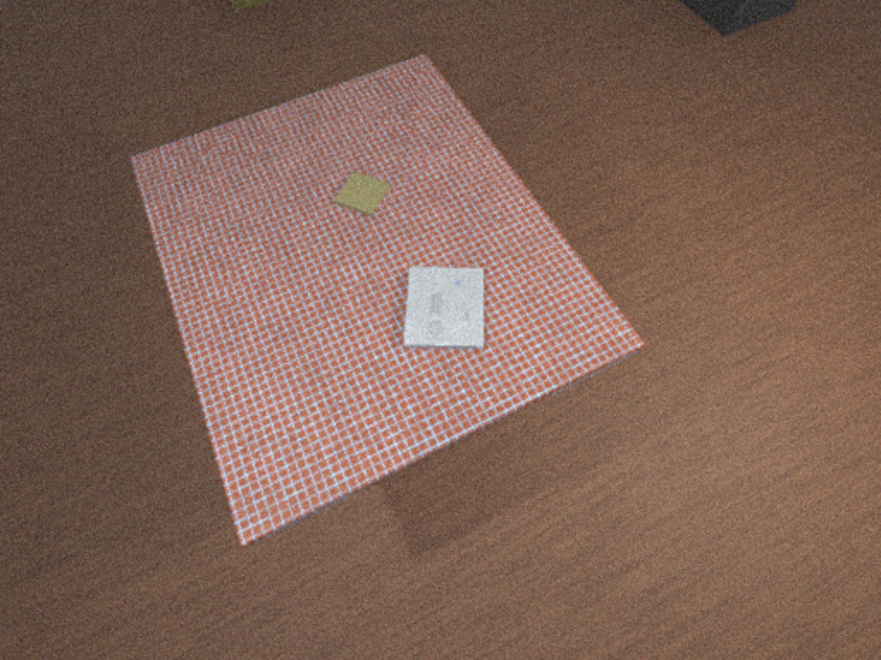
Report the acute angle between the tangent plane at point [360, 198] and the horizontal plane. 1 deg.
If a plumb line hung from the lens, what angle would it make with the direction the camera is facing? 27 deg.
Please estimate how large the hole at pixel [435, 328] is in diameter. 1.3 inches.
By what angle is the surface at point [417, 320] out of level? 1 deg.
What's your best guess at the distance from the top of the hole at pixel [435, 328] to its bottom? 0.4 inches.
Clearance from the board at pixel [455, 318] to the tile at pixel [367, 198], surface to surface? 6.6 inches.
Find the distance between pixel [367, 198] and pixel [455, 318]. 14.1 inches.
